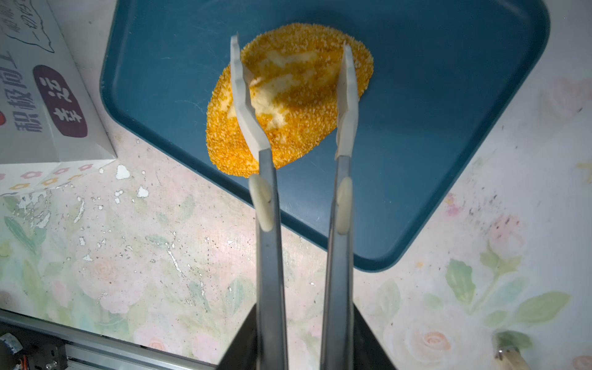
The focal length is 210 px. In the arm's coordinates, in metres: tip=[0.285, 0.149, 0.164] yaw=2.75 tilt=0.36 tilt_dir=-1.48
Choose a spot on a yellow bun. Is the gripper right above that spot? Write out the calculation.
Yellow bun: pixel (293, 57)
Going straight down, the gripper lands at: (321, 220)
Gap right in the image ≈ -0.017 m
Gap up in the image ≈ 0.132 m
Image right, in the arm's axes = (cos(yaw), sin(yaw)) = (cos(2.75), sin(2.75)) = (-0.924, 0.382)
Image up, in the arm's axes = (-sin(yaw), cos(yaw)) = (-0.382, -0.924)
Move = gap right × image right + gap up × image up = -0.017 × (-0.924, 0.382) + 0.132 × (-0.382, -0.924) = (-0.035, -0.128) m
Target = tip + move = (0.285, 0.149) + (-0.035, -0.128) = (0.250, 0.021) m
Length of the move = √((-0.035)² + (-0.128)²) = 0.133 m
Lined up (within 0.02 m)? 0.133 ≥ 0.02, so no
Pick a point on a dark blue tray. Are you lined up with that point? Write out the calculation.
Dark blue tray: pixel (455, 51)
Going straight down, the gripper lands at: (321, 220)
Gap right in the image ≈ 0.120 m
Gap up in the image ≈ 0.153 m
Image right, in the arm's axes = (cos(yaw), sin(yaw)) = (cos(2.75), sin(2.75)) = (-0.924, 0.382)
Image up, in the arm's axes = (-sin(yaw), cos(yaw)) = (-0.382, -0.924)
Move = gap right × image right + gap up × image up = 0.120 × (-0.924, 0.382) + 0.153 × (-0.382, -0.924) = (-0.169, -0.096) m
Target = tip + move = (0.285, 0.149) + (-0.169, -0.096) = (0.116, 0.053) m
Length of the move = √((-0.169)² + (-0.096)²) = 0.194 m
Lined up (within 0.02 m)? 0.194 ≥ 0.02, so no
